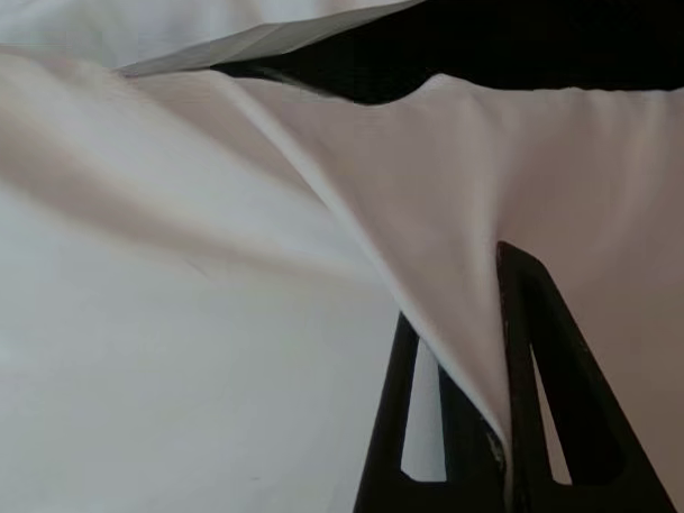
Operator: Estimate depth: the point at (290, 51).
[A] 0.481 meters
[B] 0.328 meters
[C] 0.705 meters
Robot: [A] 0.481 meters
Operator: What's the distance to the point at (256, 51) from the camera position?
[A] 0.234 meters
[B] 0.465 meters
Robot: [B] 0.465 meters
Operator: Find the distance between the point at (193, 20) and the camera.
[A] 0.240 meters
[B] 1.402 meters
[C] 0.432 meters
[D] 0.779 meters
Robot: [C] 0.432 meters
